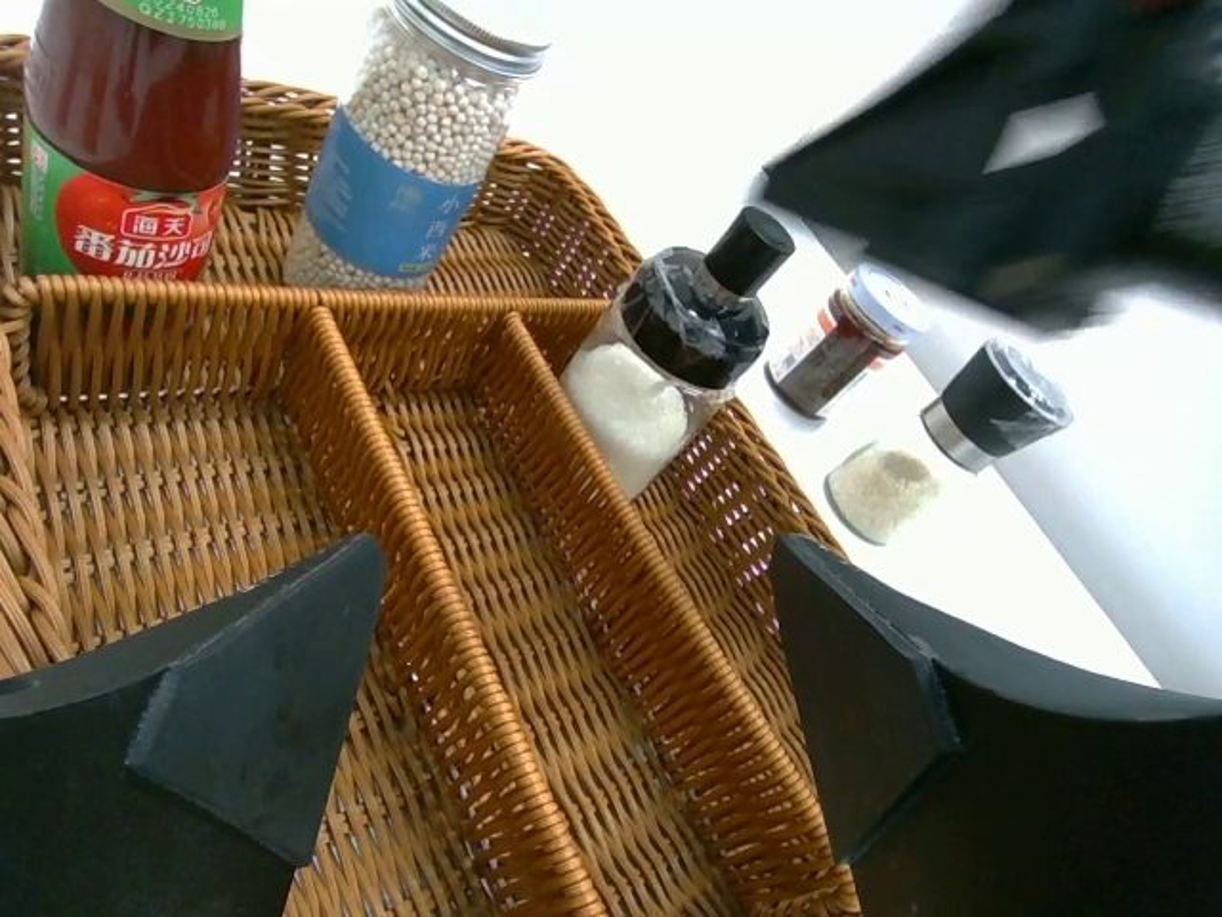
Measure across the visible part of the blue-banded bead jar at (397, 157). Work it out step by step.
Actual size ≈ 5.8 cm
Endpoints: (329, 127), (478, 193)
Size in pixels = √((478 − 329)² + (193 − 127)²) = 163 px
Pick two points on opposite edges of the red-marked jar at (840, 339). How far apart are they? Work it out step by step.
Actual size ≈ 4.9 cm
Endpoints: (816, 314), (868, 367)
Size in pixels = √((868 − 816)² + (367 − 314)²) = 74 px
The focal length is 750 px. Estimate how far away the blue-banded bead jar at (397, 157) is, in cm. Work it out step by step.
Distance = focal length × actual size ÷ size in pixels = 750 × 5.8 ÷ 163 = 26.7 cm
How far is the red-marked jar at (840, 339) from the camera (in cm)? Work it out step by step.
Distance = focal length × actual size ÷ size in pixels = 750 × 4.9 ÷ 74 = 49.7 cm
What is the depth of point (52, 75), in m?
0.19
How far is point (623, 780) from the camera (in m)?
0.27
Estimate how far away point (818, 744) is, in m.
0.12
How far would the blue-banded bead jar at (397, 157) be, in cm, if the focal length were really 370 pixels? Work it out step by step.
Distance = focal length × actual size ÷ size in pixels = 370 × 5.8 ÷ 163 = 13.2 cm
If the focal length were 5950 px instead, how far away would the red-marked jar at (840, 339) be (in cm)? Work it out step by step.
Distance = focal length × actual size ÷ size in pixels = 5950 × 4.9 ÷ 74 = 394.0 cm
